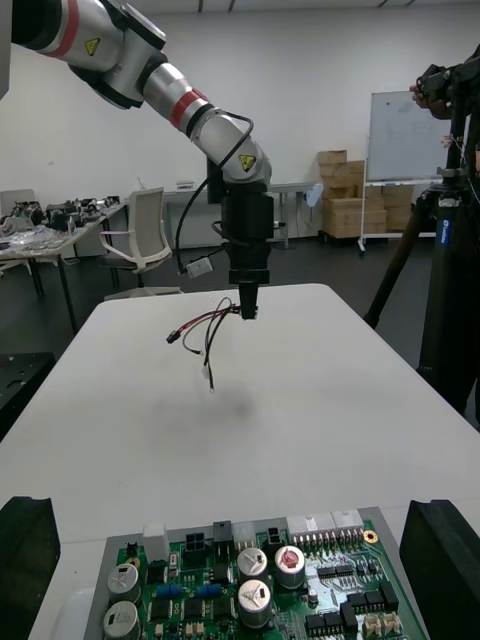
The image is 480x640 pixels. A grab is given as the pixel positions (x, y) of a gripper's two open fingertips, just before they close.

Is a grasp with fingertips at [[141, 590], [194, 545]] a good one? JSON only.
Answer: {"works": false, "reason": "slips"}

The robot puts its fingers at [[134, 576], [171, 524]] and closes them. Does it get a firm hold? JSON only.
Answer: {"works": true}

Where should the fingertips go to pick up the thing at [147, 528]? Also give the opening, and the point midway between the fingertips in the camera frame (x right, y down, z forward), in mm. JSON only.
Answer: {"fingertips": [[139, 534], [176, 566]], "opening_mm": 36, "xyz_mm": [-49, 146, 248]}

